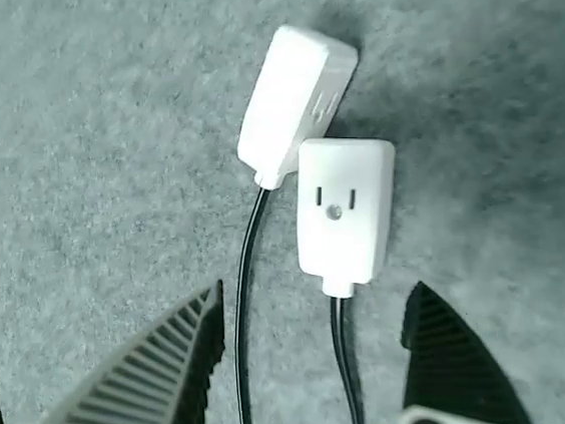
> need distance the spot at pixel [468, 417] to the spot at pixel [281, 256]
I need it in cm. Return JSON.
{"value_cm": 13.7}
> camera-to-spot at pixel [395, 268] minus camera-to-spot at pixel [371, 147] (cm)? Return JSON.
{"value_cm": 2.6}
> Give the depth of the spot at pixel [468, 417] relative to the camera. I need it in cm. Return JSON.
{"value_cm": 7.9}
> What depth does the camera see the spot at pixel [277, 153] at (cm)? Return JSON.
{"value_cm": 17.6}
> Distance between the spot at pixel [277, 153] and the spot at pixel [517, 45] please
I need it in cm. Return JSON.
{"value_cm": 8.8}
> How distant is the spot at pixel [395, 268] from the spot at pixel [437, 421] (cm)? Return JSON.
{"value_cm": 11.2}
